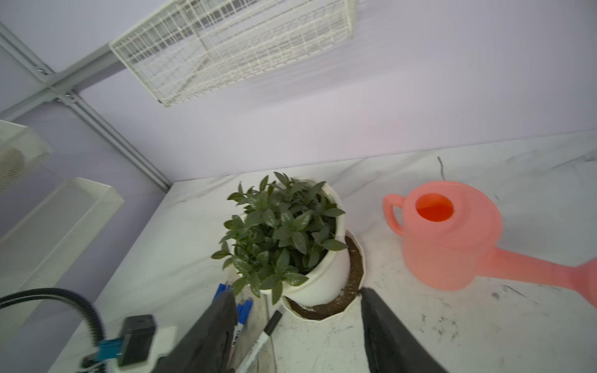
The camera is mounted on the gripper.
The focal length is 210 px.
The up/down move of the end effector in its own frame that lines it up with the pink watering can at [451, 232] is 0.065m down.
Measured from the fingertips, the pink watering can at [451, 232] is 0.222m away.
